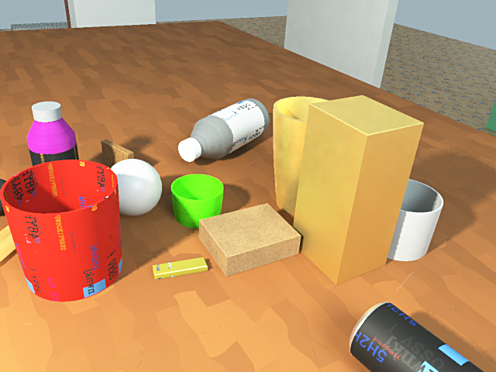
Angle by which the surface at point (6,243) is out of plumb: 90°
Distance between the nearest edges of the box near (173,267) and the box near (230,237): 0.011 metres
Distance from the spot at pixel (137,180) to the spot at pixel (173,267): 0.111 metres
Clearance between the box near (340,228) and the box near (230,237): 0.005 metres
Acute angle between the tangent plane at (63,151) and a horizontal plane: 89°
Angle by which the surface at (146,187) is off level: 65°
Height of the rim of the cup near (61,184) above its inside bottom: 0.094 metres
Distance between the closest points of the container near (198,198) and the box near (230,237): 0.014 metres
